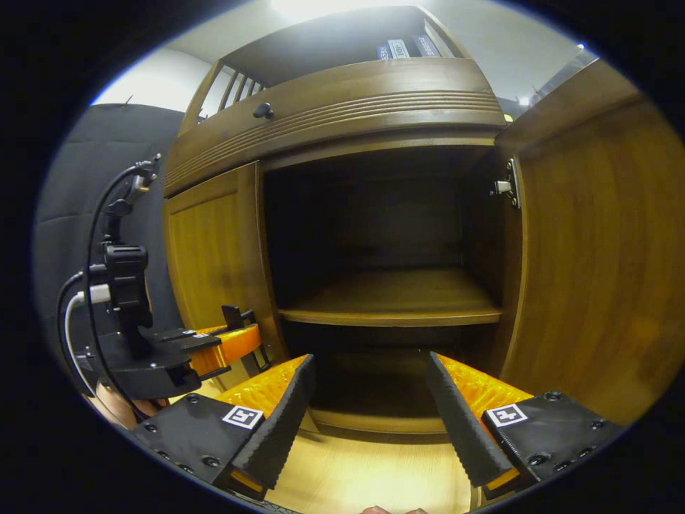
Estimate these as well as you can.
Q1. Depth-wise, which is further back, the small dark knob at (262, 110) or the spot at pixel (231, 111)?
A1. spot at pixel (231, 111)

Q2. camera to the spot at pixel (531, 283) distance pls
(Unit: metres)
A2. 0.150

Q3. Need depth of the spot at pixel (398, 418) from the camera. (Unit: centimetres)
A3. 32.8

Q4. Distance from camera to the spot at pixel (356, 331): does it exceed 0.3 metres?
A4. yep

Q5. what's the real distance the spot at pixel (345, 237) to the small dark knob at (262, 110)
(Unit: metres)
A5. 0.420

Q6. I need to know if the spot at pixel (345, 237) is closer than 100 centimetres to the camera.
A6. yep

